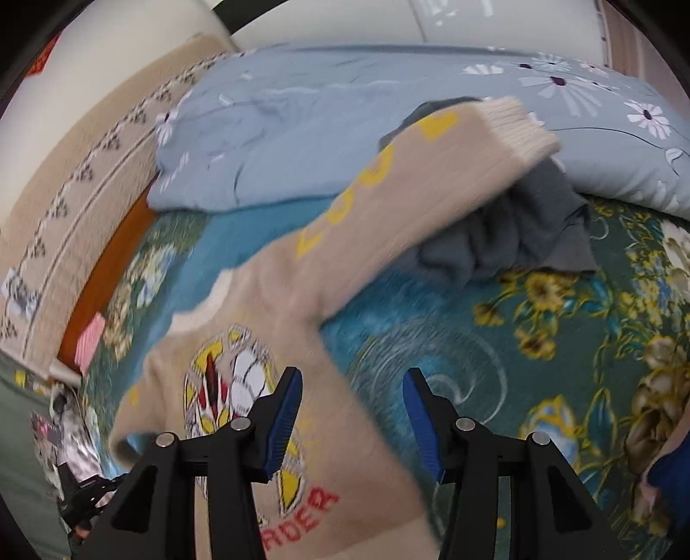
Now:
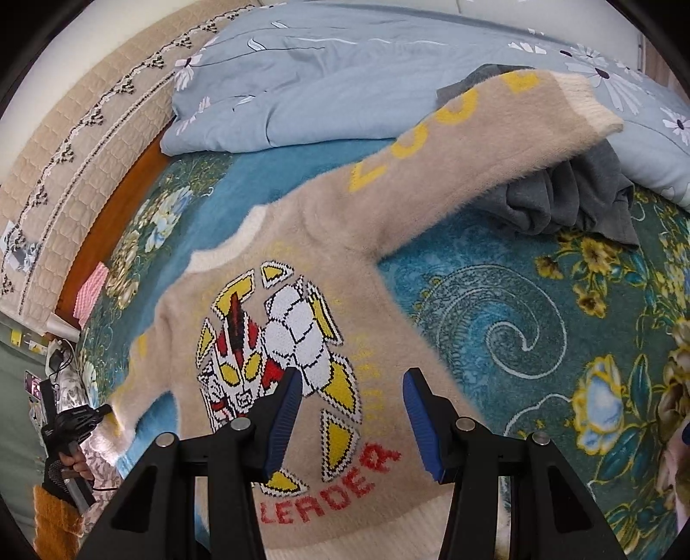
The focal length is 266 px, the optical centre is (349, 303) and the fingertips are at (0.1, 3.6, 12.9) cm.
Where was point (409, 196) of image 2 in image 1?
[336, 266]
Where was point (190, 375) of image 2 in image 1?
[179, 424]
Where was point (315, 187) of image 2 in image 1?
[269, 255]
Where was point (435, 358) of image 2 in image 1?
[368, 414]
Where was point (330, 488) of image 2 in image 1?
[285, 523]
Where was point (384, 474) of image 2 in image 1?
[326, 512]
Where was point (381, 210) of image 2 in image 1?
[316, 279]
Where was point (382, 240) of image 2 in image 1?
[321, 305]
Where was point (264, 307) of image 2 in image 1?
[230, 367]
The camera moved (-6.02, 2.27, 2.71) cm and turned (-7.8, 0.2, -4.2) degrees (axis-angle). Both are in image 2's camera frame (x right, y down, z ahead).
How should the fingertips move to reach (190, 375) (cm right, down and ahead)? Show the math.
Match in image 1: (179, 424)
Lens distortion: too large to triangulate
Depth by eye: about 28.1 cm
Right of the camera: about -19.9 cm
Down from the camera: about 9.0 cm
Offset = (right, down, depth) - fingertips = (-19.9, 9.0, 28.1) - (0.1, 3.6, 12.9) = (-20.0, 5.4, 15.2) cm
Between the fingers? no
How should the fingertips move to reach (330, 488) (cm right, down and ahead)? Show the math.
Match in image 1: (285, 523)
Lens distortion: too large to triangulate
Depth by eye: about 18.3 cm
Right of the camera: about -1.6 cm
Down from the camera: about 15.5 cm
Offset = (right, down, depth) - fingertips = (-1.6, 15.5, 18.3) - (0.1, 3.6, 12.9) = (-1.7, 11.9, 5.4) cm
Between the fingers? no
